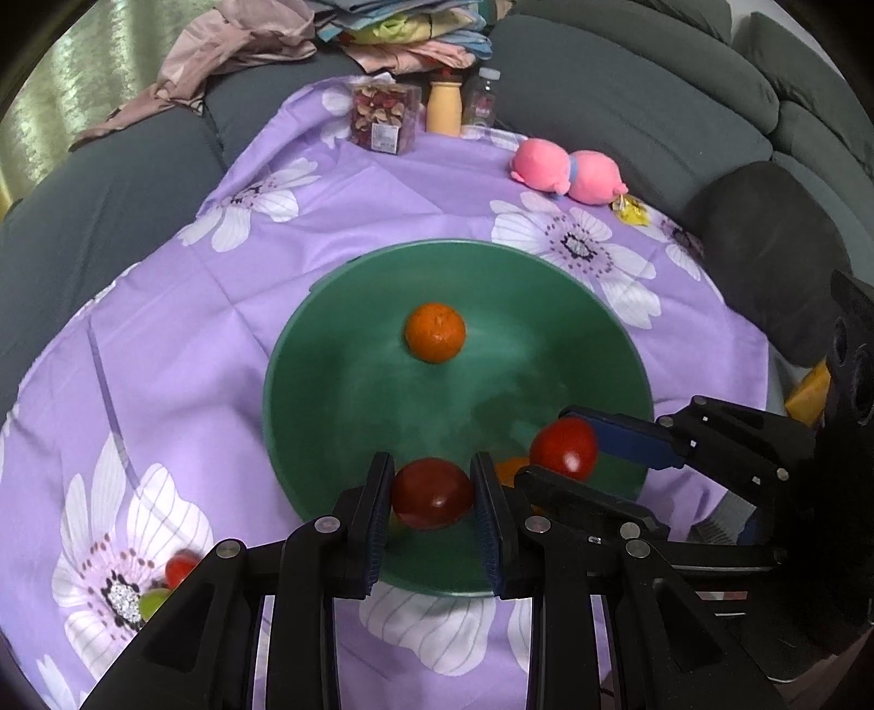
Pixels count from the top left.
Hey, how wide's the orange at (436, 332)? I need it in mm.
Around 44 millimeters

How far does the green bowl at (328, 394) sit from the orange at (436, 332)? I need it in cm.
Around 8 centimeters

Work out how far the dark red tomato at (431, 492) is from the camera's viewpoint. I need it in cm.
Around 10 centimeters

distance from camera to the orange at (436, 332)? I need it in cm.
Around 23 centimeters

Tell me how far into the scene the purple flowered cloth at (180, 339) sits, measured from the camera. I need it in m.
Around 0.24 meters

